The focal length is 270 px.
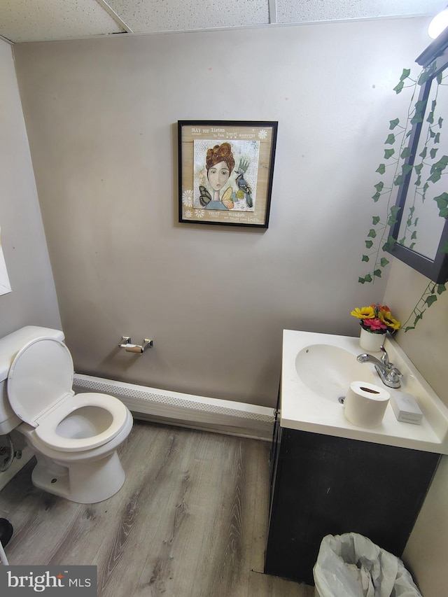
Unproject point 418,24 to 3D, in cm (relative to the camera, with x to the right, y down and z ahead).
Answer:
(77, -108, 108)

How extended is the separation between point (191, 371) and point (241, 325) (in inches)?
18.8

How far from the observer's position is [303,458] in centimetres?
94

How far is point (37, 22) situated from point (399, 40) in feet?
5.06

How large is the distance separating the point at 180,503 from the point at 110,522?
346 millimetres

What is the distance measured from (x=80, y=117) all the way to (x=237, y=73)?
0.84 m

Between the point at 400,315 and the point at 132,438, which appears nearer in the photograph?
the point at 400,315

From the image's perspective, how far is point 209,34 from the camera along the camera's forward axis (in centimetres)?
122

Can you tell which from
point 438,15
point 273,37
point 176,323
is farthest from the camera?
point 176,323

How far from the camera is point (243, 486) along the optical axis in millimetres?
1541

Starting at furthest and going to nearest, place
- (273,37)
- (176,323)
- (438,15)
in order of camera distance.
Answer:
(176,323), (273,37), (438,15)

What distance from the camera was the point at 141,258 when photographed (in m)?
1.62

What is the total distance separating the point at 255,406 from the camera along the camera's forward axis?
1684 mm

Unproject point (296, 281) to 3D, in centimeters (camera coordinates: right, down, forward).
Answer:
(39, -10, 149)

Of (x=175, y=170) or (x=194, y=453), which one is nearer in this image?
(x=175, y=170)

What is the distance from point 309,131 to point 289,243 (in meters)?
0.51

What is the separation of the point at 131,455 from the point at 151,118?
6.31 feet

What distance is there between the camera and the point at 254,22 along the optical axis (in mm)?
1158

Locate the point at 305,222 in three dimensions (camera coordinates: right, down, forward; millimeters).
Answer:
(411, -385, 1380)

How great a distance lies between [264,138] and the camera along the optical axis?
50.4 inches

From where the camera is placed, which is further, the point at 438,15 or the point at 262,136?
the point at 262,136

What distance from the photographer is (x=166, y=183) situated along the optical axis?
1.46 m

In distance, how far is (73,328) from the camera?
6.16ft
